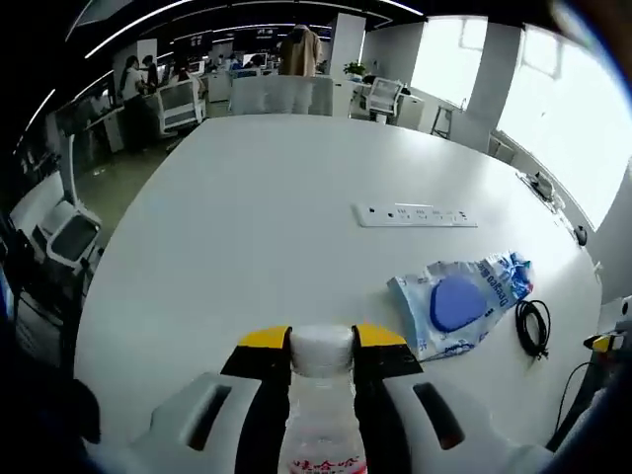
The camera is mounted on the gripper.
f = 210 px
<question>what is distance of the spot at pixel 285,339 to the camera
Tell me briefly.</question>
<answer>The depth is 4 inches.</answer>
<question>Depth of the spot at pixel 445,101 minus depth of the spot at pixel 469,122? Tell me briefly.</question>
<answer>56 inches farther.</answer>
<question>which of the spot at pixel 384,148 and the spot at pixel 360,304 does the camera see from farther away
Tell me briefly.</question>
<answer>Probably the spot at pixel 384,148.</answer>
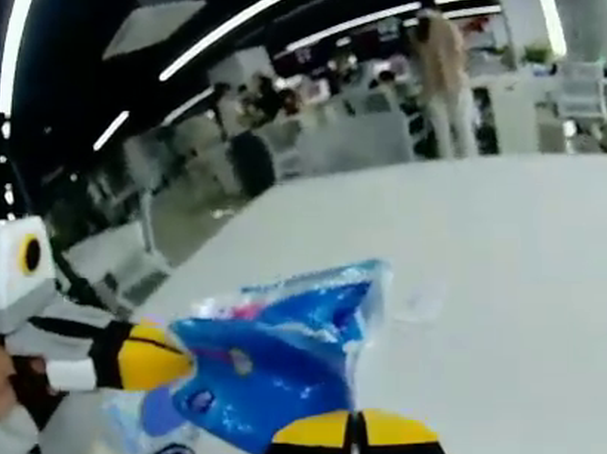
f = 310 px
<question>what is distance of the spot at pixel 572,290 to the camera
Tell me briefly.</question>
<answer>The depth is 12 inches.</answer>
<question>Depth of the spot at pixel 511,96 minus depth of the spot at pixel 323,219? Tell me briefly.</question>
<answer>56 inches farther.</answer>
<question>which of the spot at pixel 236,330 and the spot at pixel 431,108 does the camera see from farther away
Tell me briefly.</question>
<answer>Probably the spot at pixel 431,108.</answer>
